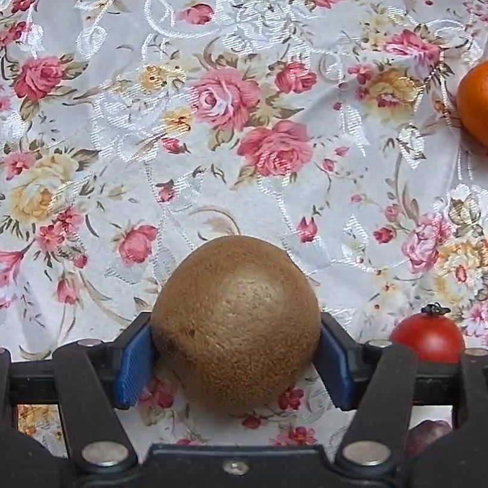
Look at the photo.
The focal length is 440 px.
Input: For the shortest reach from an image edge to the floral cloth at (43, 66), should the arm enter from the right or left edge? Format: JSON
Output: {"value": "left"}
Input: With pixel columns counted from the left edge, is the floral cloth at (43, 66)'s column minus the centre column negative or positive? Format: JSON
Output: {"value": "negative"}
